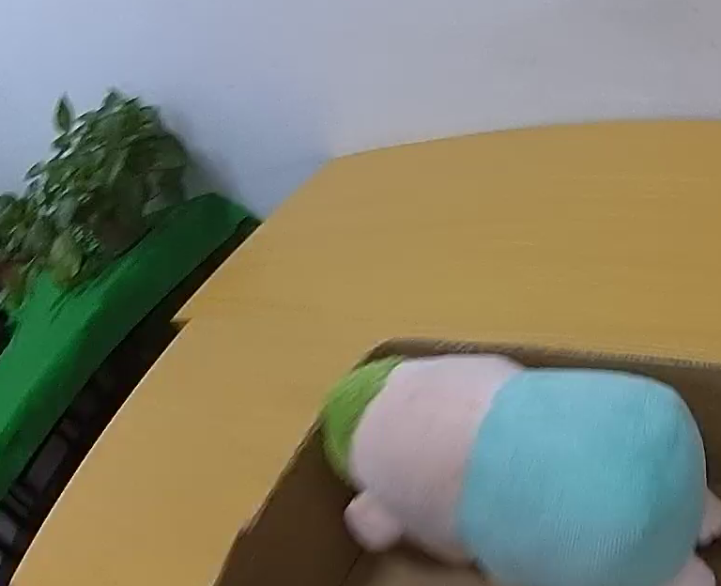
Find the distance between the surface at (406, 324) and the camera.
46.8 centimetres
Depth comparison between the surface at (559, 180) and the surface at (595, 257): which is farther?
the surface at (559, 180)
Between the surface at (526, 150) and the surface at (676, 549), what's closest to the camera?
the surface at (676, 549)
Give me the range from the camera to the surface at (377, 160).
82.3 centimetres
